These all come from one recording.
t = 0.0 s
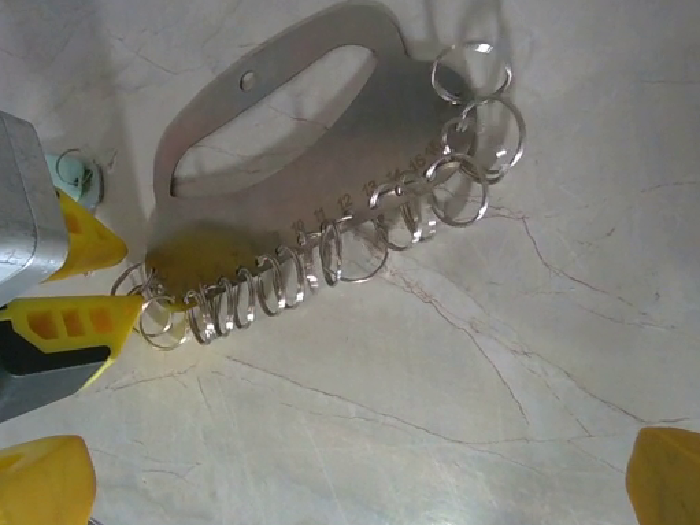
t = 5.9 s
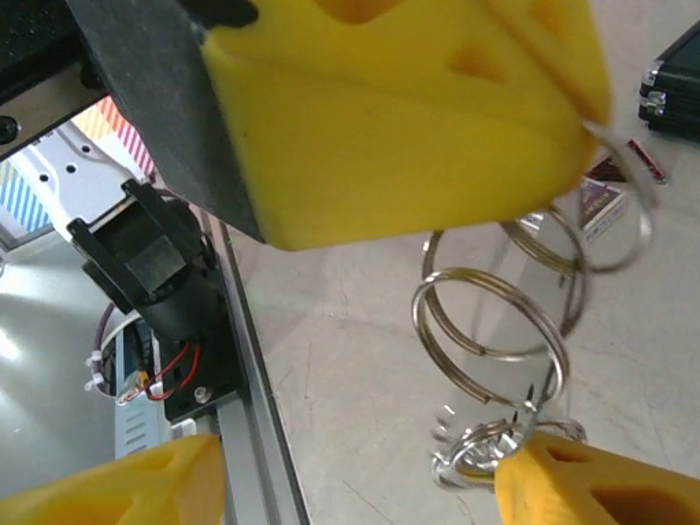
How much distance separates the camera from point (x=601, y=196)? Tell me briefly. About 436 mm from the camera.
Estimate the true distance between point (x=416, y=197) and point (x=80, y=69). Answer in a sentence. I'd say 74 mm.
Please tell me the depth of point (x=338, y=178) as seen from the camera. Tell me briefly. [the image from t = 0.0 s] 187 mm, roughly.
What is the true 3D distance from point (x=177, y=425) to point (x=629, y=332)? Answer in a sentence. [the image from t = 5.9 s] I'd say 345 mm.
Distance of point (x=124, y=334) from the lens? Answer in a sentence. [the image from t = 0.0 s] I'd say 205 mm.
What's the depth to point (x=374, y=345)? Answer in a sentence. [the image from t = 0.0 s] Point (x=374, y=345) sits about 178 mm away.
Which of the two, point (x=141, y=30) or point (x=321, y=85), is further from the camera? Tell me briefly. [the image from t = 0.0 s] point (x=141, y=30)
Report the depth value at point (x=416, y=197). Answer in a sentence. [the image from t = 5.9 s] It's about 61 mm away.
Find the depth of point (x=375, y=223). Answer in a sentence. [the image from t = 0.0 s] Its depth is about 179 mm.
